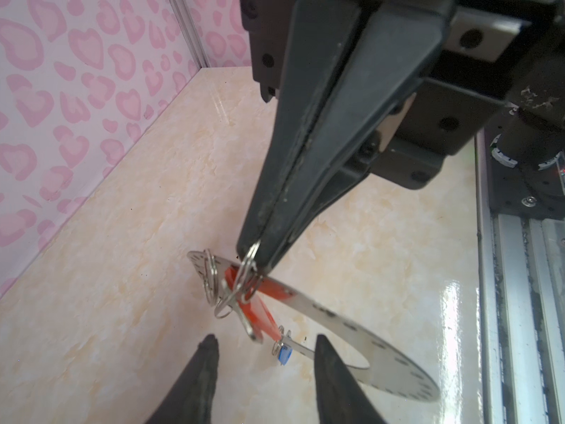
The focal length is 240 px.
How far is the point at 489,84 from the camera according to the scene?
0.09 m

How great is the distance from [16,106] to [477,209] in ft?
2.54

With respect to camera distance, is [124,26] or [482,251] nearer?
[482,251]

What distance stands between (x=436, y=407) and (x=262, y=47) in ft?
1.05

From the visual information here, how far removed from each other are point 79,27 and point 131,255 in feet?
1.53

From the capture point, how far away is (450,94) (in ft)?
0.29

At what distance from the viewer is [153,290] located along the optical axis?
35.3cm

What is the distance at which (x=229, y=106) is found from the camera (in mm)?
594

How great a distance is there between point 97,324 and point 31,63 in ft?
1.52

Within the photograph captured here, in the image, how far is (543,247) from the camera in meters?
0.30

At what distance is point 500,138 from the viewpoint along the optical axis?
36.0cm

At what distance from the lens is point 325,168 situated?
0.07m

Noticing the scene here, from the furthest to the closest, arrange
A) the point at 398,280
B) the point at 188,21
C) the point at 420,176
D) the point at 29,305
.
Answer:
the point at 188,21
the point at 29,305
the point at 398,280
the point at 420,176

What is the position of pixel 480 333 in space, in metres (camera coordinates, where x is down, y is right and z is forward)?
(0.119, 0.207, 0.269)

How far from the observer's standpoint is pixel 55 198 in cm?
47.2

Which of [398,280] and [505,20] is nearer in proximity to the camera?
[505,20]

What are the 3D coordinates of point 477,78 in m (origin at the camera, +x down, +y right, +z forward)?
(-0.043, 0.067, 0.088)
